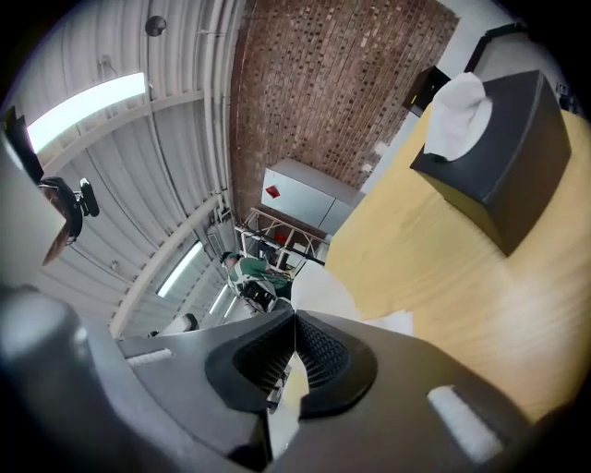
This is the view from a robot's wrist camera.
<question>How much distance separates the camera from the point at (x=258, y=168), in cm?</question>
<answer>207 cm</answer>
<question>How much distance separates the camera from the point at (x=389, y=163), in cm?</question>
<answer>137 cm</answer>
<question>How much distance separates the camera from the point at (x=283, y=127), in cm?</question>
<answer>148 cm</answer>
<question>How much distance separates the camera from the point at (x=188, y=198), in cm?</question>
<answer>203 cm</answer>
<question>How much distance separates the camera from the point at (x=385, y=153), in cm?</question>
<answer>131 cm</answer>
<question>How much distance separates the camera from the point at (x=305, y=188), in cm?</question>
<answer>145 cm</answer>
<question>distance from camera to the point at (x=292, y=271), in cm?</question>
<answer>311 cm</answer>
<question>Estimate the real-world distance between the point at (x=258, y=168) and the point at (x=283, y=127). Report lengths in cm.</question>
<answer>80 cm</answer>
